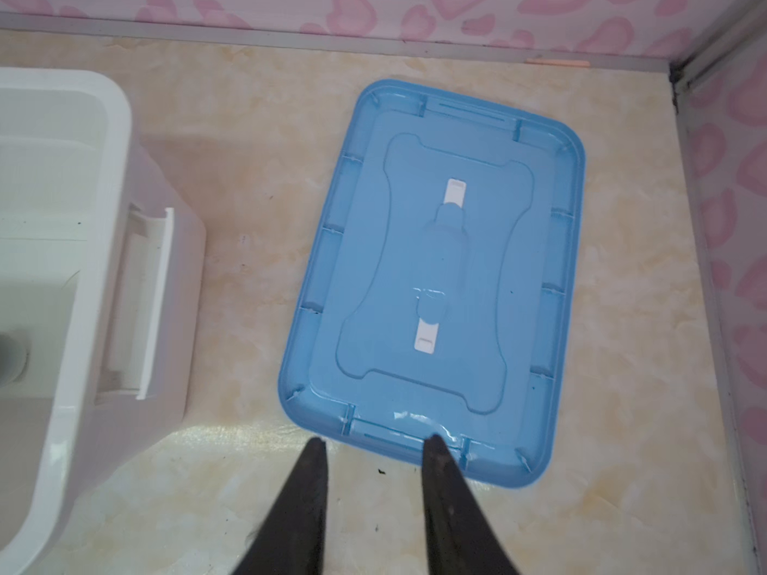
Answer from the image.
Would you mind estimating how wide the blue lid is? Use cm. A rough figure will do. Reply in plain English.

25 cm, roughly.

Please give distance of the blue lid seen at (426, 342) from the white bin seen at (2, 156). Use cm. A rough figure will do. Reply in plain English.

Roughly 36 cm in a straight line.

